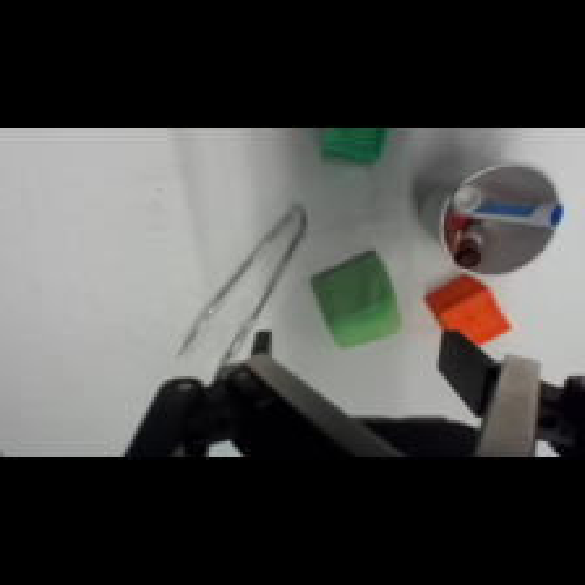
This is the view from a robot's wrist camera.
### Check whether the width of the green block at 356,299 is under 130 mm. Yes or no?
yes

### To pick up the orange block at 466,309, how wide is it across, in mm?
Maybe 59 mm.

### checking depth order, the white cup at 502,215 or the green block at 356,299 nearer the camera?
That's the white cup.

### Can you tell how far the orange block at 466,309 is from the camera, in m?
It's 0.342 m away.

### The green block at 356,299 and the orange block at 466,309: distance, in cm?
Best guess: 11.7 cm.

